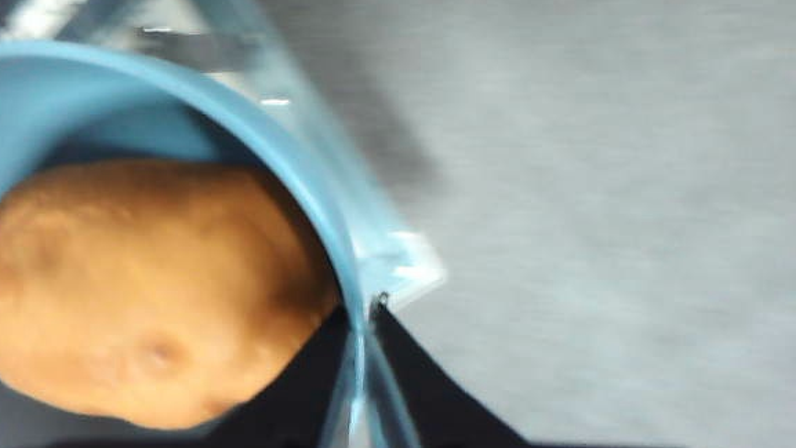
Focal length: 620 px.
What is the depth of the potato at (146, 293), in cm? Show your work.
Real size ≈ 5.8 cm
Edge pixels: (135, 425), (159, 160)
Size in the image = √((159 − 135)² + (425 − 160)²) = 266 px
Distance from the camera = focal length × real size ÷ size in the image = 620 × 5.8 ÷ 266 = 13.5 cm
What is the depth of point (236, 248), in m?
0.13
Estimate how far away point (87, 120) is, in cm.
14.4
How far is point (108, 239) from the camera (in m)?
0.13
